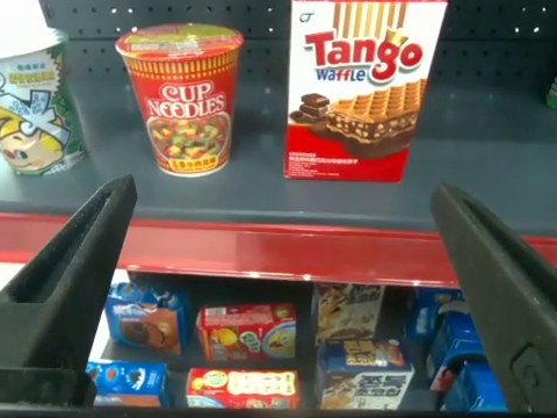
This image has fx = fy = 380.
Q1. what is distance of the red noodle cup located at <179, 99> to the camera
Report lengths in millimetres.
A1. ~271 millimetres

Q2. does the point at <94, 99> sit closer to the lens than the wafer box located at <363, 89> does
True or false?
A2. False

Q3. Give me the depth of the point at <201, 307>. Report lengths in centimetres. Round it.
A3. ~63 centimetres

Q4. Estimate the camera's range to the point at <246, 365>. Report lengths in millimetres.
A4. ~614 millimetres

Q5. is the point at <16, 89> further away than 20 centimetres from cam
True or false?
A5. True

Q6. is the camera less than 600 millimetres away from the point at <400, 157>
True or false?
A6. True

